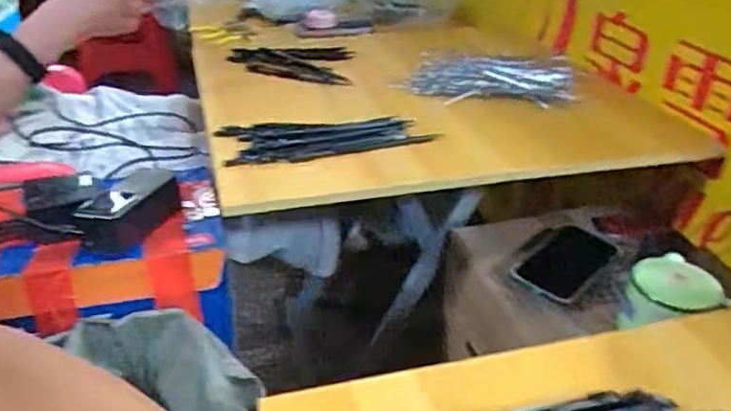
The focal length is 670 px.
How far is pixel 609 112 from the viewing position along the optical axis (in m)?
0.93

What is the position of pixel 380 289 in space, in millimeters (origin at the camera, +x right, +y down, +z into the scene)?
(29, 171, 1349)

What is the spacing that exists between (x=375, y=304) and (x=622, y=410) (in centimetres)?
94.3

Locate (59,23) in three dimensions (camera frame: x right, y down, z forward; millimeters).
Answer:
(-427, -255, 922)

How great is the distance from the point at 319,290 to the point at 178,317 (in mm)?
709

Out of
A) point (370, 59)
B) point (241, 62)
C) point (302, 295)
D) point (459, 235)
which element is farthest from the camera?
point (302, 295)

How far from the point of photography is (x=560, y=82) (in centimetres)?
94.7

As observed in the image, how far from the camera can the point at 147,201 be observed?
2.274ft

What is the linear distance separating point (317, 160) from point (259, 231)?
0.30 meters

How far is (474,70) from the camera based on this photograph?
0.96 m

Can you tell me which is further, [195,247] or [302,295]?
[302,295]

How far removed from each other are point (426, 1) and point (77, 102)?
0.73 metres

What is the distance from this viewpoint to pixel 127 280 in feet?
2.27

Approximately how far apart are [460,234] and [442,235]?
0.163 ft

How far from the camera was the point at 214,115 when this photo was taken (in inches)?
41.89

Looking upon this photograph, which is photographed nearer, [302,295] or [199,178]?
[199,178]

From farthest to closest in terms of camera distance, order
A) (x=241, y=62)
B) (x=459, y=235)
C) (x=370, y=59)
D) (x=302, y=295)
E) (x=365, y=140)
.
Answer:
(x=302, y=295), (x=370, y=59), (x=241, y=62), (x=459, y=235), (x=365, y=140)

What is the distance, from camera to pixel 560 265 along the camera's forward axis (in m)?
0.80

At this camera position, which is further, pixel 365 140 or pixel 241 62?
pixel 241 62

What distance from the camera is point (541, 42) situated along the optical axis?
3.906 feet

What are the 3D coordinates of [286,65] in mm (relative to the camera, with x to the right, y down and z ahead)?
(-119, -209, 1003)

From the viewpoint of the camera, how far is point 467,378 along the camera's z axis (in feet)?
1.50

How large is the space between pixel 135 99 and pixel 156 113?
83 millimetres
